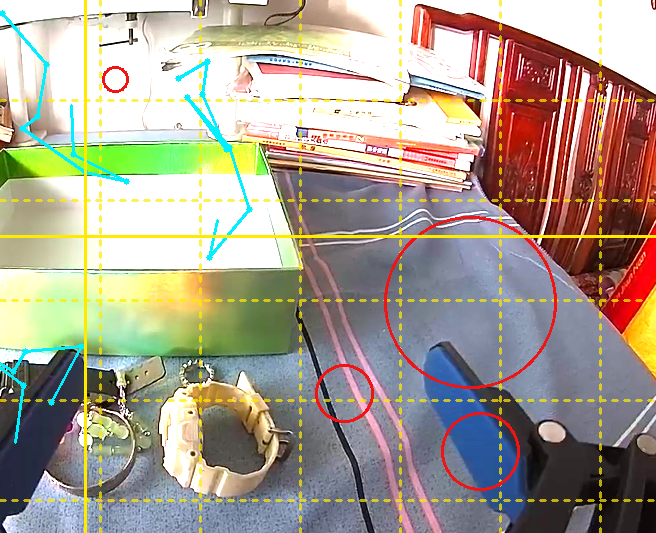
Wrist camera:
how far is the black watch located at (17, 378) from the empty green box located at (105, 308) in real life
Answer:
Approximately 7.0 centimetres.
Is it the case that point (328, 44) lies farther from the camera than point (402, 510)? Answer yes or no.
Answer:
Yes.
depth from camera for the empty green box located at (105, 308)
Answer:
Approximately 20.8 centimetres.
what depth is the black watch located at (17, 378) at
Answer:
Approximately 17.0 centimetres.
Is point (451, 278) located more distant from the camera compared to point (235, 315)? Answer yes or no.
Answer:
Yes.
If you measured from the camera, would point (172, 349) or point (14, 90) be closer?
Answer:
Point (172, 349).
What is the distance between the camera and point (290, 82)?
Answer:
Approximately 39.4 centimetres.
